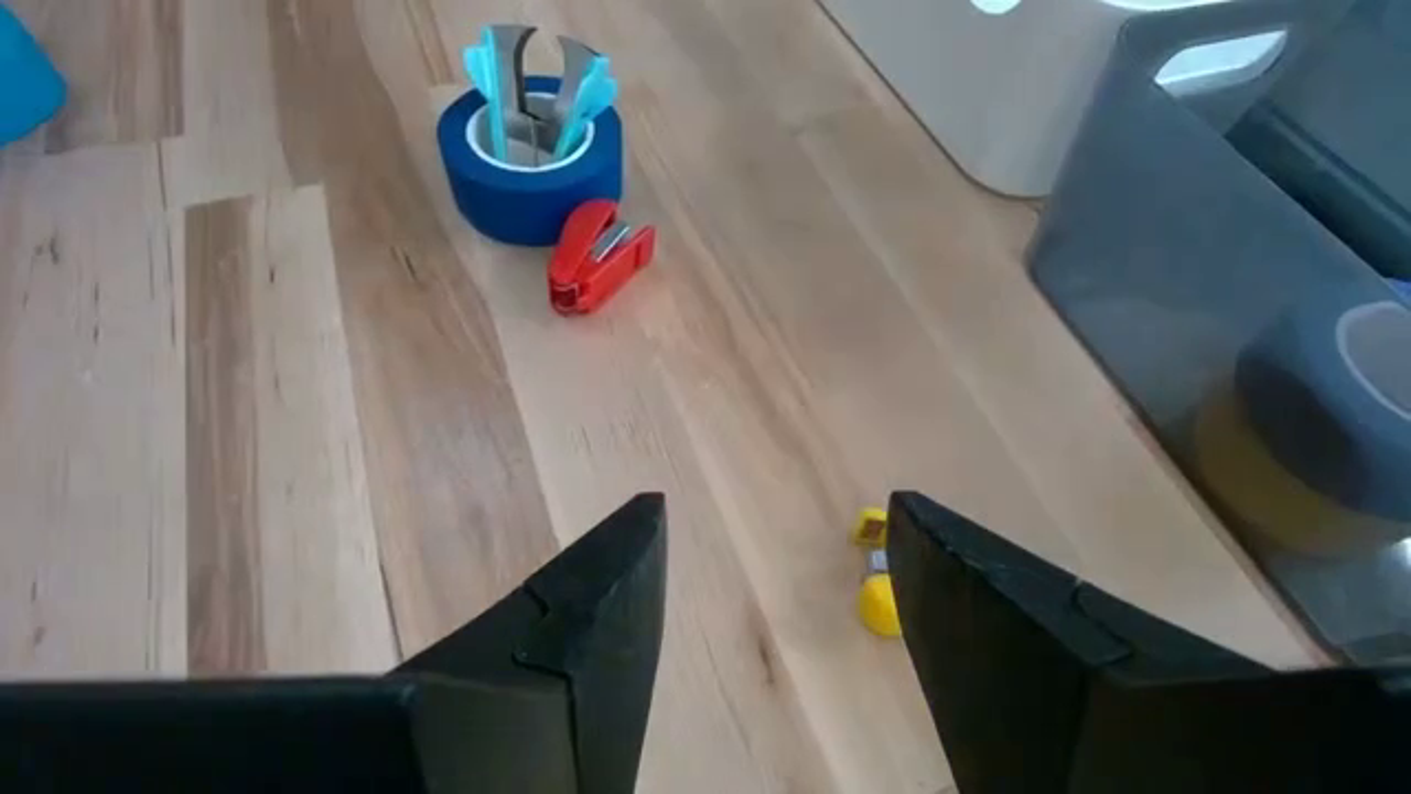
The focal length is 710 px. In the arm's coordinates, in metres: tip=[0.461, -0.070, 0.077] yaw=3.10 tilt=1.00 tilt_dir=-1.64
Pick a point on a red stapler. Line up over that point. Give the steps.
Red stapler: at (605, 250)
Going straight down, the gripper lands at: (752, 670)
Error right in the image ~ -0.045 m
Error up in the image ~ 0.123 m
Image right, in the arm's axes = (cos(yaw), sin(yaw)) = (cos(3.10), sin(3.10)) = (-0.999, 0.042)
Image up, in the arm's axes = (-sin(yaw), cos(yaw)) = (-0.042, -0.999)
Move = error right * image right + error up * image up = -0.045 * (-0.999, 0.042) + 0.123 * (-0.042, -0.999) = (0.040, -0.125) m
Target = tip + move = (0.461, -0.070) + (0.040, -0.125) = (0.501, -0.195) m
Length of the move = sqrt(0.040**2 + (-0.125)**2) = 0.131 m
Lined up before the move (within 0.02 m)? 0.131 >= 0.02, so no
